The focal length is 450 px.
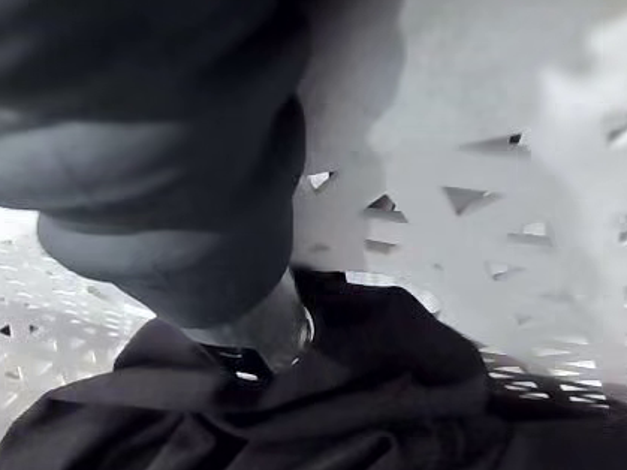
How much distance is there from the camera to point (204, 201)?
0.059 meters

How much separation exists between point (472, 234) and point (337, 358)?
0.041 m

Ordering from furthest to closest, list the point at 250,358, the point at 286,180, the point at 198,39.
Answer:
1. the point at 250,358
2. the point at 286,180
3. the point at 198,39

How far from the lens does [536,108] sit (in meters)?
0.056

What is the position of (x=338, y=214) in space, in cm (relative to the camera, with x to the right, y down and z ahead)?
(0.5, -0.4, 8.4)

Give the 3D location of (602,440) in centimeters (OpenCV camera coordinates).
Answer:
(7.7, 5.5, 11.7)

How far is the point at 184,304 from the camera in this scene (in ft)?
0.238

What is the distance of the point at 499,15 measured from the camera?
4.7 centimetres

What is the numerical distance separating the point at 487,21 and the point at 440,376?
0.081 meters

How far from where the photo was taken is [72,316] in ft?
0.654

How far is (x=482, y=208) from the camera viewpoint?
0.074 meters

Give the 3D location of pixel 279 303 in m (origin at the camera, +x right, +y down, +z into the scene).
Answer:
(-0.007, 0.013, 0.087)

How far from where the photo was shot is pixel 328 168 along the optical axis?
0.076m

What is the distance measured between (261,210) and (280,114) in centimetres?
1.3

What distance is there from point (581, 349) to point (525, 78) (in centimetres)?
7.8

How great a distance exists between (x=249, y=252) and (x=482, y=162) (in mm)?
36

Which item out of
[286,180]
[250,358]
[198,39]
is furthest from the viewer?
[250,358]

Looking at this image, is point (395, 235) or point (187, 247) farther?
point (395, 235)

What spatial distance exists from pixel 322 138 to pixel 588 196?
0.039 m

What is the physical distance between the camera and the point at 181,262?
2.50 inches

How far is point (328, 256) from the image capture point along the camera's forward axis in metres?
0.096

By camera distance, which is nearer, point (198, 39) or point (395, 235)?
point (198, 39)

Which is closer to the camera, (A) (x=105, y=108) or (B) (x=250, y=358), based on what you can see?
(A) (x=105, y=108)
